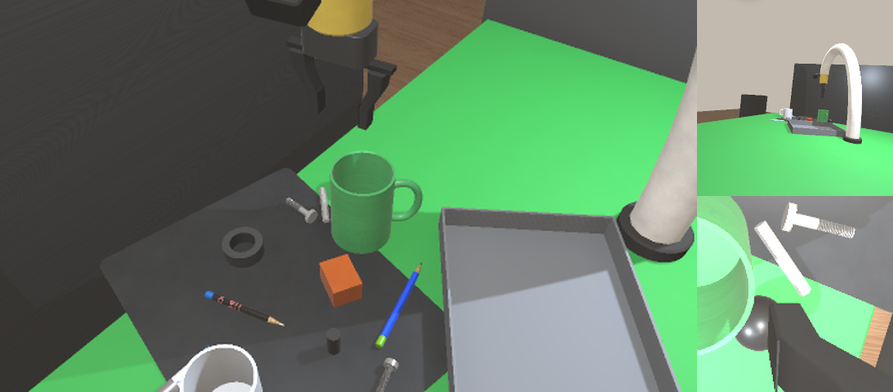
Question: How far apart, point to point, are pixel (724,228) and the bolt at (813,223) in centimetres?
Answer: 10.6 cm

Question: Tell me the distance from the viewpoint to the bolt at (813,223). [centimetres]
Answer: 33.2 cm

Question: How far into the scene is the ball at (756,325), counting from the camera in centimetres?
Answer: 32.9 cm

